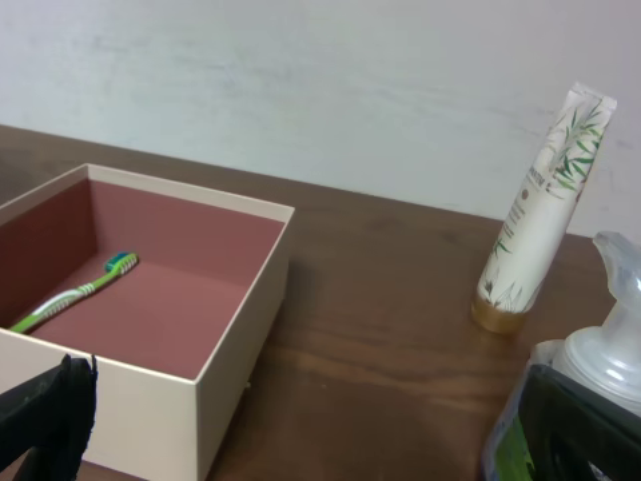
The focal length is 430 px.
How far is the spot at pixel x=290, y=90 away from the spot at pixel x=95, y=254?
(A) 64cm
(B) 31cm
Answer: (B) 31cm
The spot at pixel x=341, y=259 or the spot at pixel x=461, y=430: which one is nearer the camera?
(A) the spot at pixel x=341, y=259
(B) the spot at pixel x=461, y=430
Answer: (B) the spot at pixel x=461, y=430
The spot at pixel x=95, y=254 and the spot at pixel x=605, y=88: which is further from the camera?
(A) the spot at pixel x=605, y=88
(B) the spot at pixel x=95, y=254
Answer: (A) the spot at pixel x=605, y=88
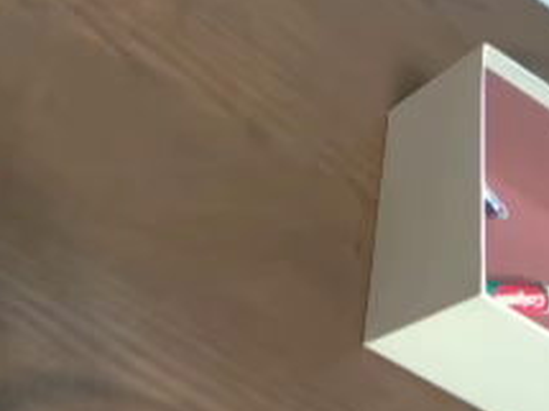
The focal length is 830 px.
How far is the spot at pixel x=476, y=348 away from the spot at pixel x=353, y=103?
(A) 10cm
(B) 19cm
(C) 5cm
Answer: (B) 19cm
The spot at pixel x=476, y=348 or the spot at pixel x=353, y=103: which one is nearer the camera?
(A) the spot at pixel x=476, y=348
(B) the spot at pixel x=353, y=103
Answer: (A) the spot at pixel x=476, y=348
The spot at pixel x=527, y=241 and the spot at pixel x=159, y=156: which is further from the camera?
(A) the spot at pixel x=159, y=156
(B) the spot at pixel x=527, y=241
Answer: (B) the spot at pixel x=527, y=241
